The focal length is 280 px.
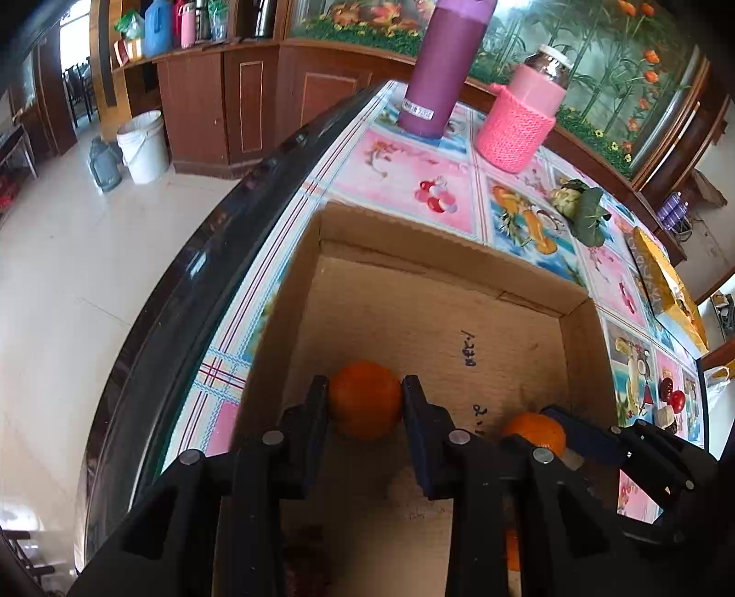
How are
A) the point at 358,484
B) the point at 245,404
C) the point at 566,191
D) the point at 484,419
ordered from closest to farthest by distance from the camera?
the point at 245,404
the point at 358,484
the point at 484,419
the point at 566,191

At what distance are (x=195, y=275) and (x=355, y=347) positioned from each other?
0.106 meters

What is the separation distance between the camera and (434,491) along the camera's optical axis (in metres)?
0.063

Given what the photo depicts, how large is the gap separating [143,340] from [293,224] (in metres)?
0.122

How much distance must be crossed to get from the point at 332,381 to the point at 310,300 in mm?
59

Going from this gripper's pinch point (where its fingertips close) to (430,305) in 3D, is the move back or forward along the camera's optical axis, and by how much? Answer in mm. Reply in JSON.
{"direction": "forward", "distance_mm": 37}

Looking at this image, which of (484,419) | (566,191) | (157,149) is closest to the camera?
(484,419)

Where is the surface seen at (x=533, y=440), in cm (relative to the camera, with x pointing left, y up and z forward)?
(-8.0, -6.3, 10.8)

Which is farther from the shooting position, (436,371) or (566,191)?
(566,191)

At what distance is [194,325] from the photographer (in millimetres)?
134

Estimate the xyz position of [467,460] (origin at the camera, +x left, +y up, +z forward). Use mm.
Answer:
(-27, -41, 65)

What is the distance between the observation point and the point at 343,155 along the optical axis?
23.1 centimetres

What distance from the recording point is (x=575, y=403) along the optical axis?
0.154m

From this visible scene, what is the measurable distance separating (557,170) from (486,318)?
392mm

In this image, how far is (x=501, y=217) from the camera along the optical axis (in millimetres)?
243

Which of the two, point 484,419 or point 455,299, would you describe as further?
point 455,299

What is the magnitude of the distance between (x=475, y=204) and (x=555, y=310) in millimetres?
125

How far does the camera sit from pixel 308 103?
0.987 m

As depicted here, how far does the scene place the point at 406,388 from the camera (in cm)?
10.8

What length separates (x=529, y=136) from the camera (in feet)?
0.818

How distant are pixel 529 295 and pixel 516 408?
79 millimetres

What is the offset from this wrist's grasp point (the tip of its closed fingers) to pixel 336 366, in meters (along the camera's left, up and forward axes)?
(0.015, 0.006, 0.009)

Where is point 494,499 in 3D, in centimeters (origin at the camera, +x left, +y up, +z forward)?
(-3.0, -4.5, 5.0)

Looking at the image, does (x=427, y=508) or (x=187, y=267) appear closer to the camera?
(x=427, y=508)

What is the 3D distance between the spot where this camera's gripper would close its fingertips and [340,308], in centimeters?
4.5

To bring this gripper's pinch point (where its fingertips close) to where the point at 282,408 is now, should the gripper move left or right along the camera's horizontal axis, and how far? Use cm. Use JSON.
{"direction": "left", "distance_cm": 3.9}

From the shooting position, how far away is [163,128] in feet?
3.261
